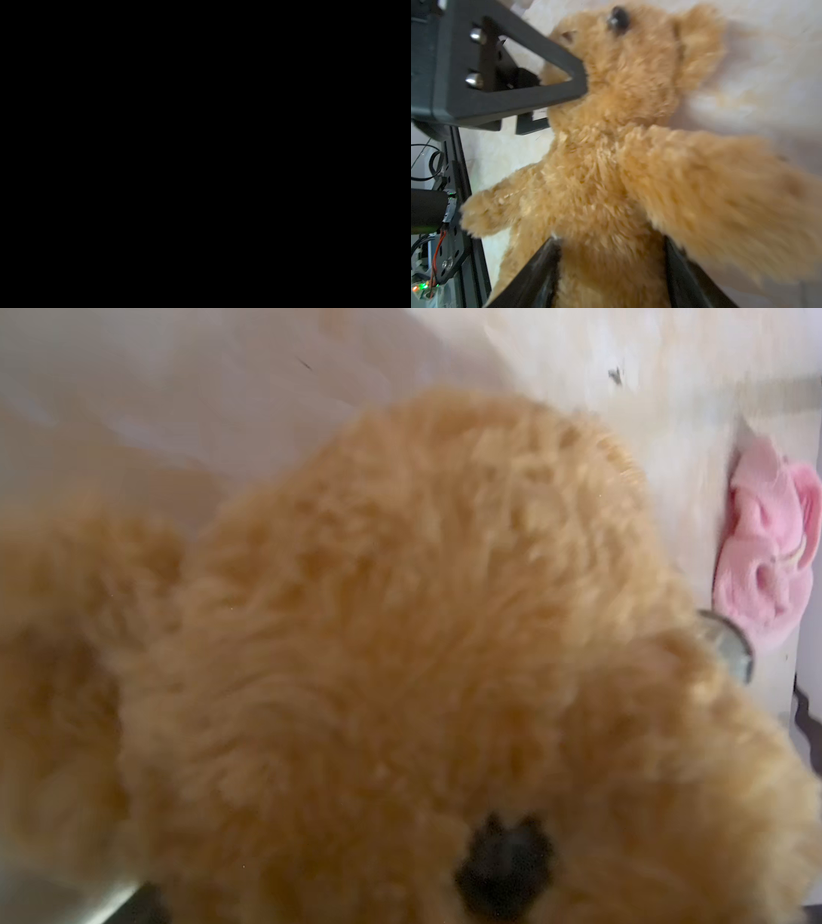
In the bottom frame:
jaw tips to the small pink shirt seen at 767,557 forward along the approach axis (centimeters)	26.1
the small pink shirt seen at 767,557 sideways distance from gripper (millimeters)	right 246
